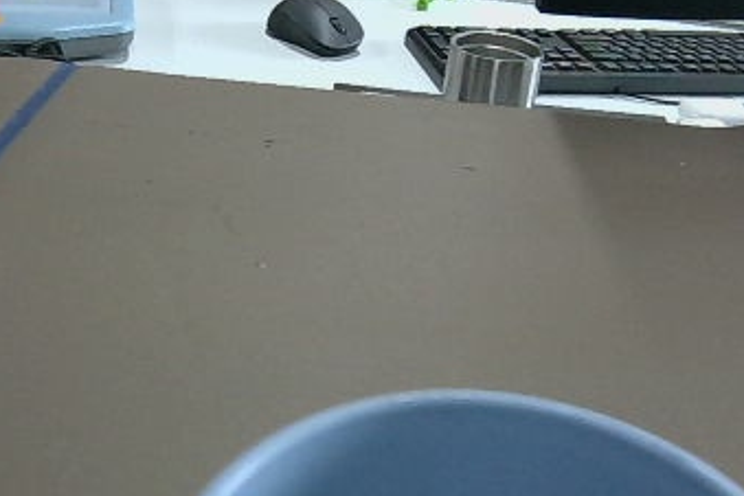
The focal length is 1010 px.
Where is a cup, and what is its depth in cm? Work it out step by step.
Position in the image: (492, 66)
Opposite edges: (447, 63), (539, 72)
Size in pixels = √((539 − 447)² + (72 − 63)²) = 92 px
Physical size ≈ 5.5 cm
Depth = focal length × physical size / size in pixels = 1010 × 5.5 / 92 = 60.4 cm
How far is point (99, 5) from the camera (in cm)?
90.5
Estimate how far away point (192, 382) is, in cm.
33.4
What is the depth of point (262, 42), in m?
0.958
